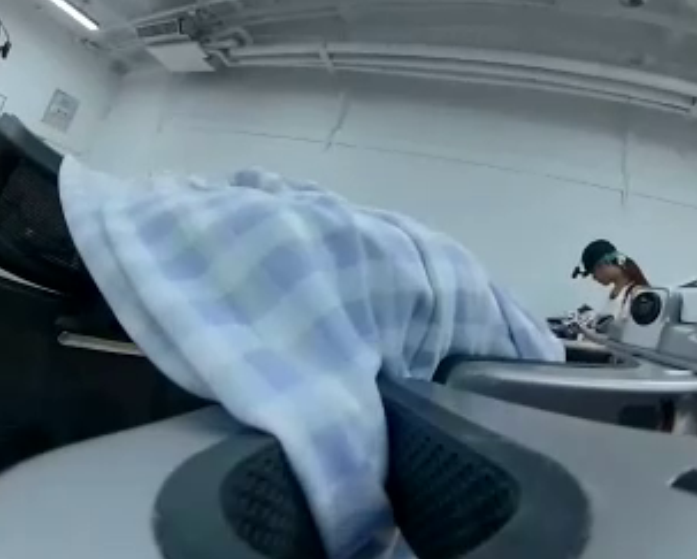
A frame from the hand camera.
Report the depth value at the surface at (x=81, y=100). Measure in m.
It's about 3.86 m away.

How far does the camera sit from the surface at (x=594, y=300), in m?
Maybe 2.07 m.

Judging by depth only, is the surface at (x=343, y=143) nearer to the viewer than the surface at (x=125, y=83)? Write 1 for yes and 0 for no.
1

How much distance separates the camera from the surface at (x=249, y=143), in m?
3.20 m from the camera.

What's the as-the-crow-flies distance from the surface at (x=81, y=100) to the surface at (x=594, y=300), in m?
The distance is about 6.41 m.

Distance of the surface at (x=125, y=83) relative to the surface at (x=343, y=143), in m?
Roughly 4.14 m.

